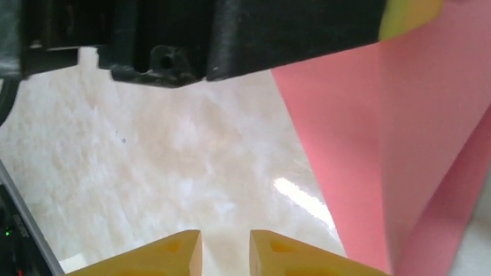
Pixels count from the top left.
Looking down the gripper's axis, the fingertips are behind the metal rail at (18, 200) by 25.5 centimeters.
In the left-right direction, the metal rail at (18, 200) is displaced from the claw by 24.4 centimeters to the left.
